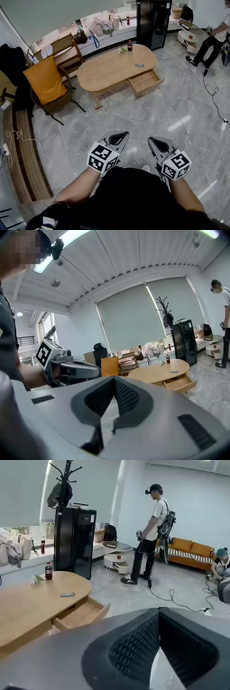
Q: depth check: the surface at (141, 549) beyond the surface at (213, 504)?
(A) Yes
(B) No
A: (B) No
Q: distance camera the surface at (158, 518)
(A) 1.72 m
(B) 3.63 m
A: (A) 1.72 m
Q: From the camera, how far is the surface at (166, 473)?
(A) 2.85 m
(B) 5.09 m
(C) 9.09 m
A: (A) 2.85 m
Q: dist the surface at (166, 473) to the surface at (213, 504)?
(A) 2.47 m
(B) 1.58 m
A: (B) 1.58 m
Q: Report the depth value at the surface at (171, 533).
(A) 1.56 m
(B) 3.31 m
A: (B) 3.31 m
